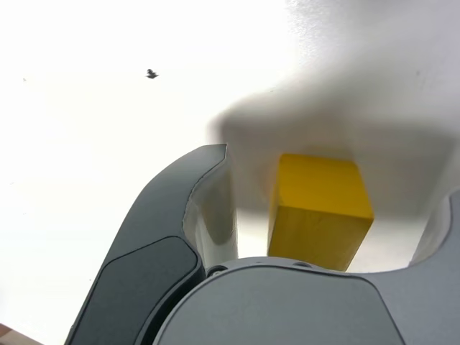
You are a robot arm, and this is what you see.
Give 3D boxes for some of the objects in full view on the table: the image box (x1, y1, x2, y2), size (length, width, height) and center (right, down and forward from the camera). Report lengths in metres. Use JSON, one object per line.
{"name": "yellow wooden block", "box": [268, 155, 374, 270], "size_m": [0.041, 0.033, 0.043], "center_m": [0.040, 0.017, 0.140]}

